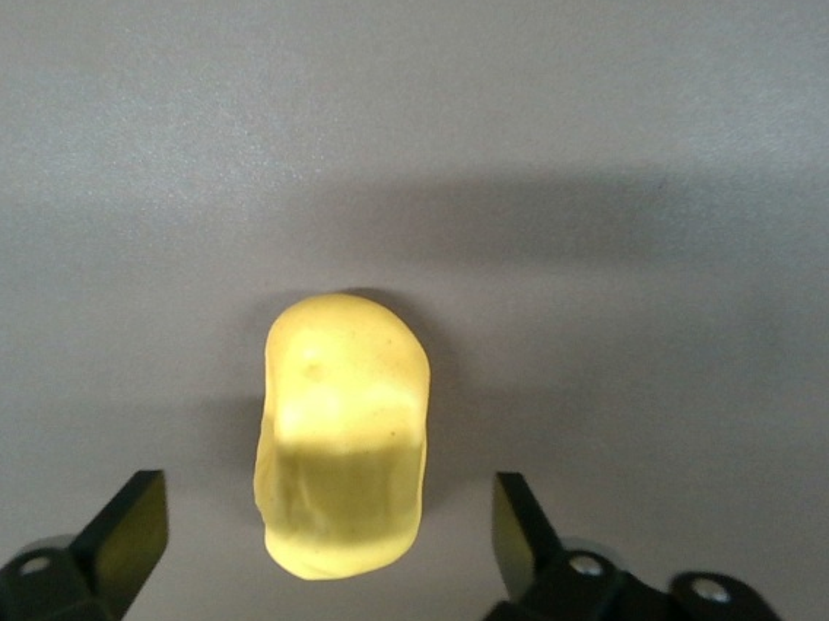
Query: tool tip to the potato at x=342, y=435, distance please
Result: 0.9 inches
